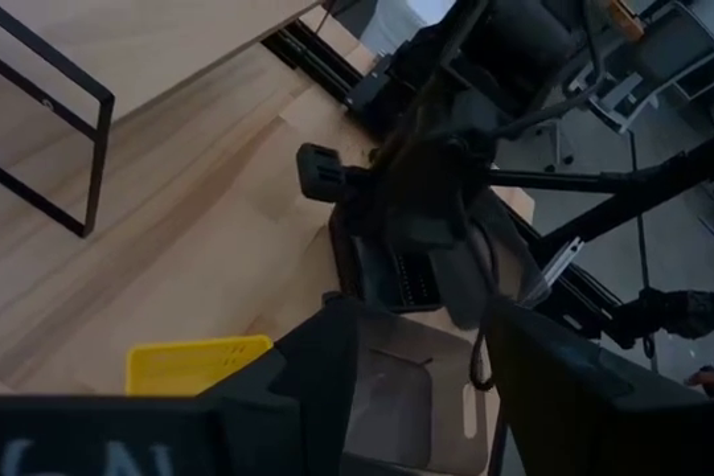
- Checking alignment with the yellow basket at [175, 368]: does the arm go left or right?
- Left.
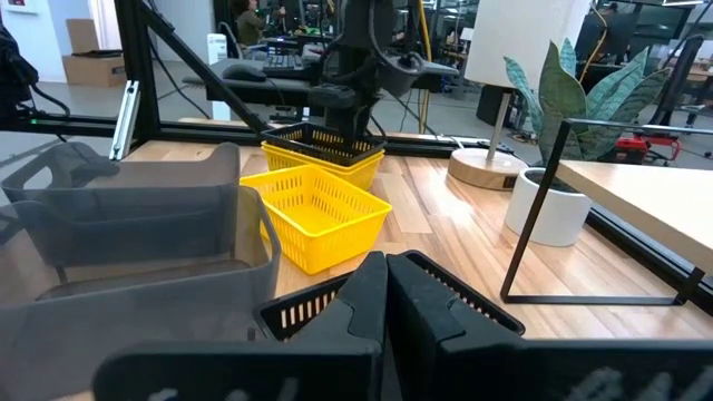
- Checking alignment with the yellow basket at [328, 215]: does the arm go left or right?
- Left.
